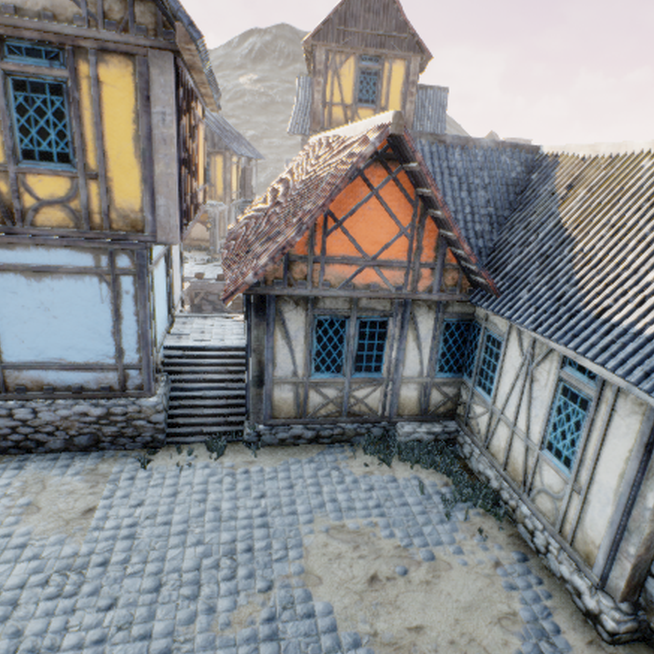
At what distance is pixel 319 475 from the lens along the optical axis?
9.08 metres

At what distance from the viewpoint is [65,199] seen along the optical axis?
8.35m

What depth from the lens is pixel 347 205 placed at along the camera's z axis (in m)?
8.33

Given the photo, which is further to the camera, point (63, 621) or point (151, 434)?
point (151, 434)

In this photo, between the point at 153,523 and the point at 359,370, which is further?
the point at 359,370

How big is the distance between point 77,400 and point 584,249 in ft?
31.0

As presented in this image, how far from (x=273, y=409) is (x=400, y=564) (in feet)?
13.4

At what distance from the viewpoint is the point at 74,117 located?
797 centimetres

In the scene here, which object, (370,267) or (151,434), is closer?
(370,267)

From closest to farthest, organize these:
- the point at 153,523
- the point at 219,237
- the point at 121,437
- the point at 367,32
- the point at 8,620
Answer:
the point at 8,620
the point at 153,523
the point at 121,437
the point at 367,32
the point at 219,237

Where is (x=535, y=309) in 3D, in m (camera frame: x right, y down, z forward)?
(3.37, -0.28, 7.54)

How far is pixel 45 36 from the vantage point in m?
7.59

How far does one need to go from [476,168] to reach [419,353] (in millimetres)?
4358

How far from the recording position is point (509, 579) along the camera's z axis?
6829 millimetres

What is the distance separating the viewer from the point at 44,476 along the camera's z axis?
8.61 m

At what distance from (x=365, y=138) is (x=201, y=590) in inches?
284

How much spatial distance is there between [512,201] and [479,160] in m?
1.20

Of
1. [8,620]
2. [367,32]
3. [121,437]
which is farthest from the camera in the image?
[367,32]

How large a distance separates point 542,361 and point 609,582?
3.30 meters

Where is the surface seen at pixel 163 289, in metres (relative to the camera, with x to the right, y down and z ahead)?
(-3.62, -0.81, 11.05)

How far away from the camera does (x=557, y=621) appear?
20.2 feet

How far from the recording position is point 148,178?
8.40m

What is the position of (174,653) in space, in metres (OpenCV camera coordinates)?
(-1.78, 3.84, 5.58)
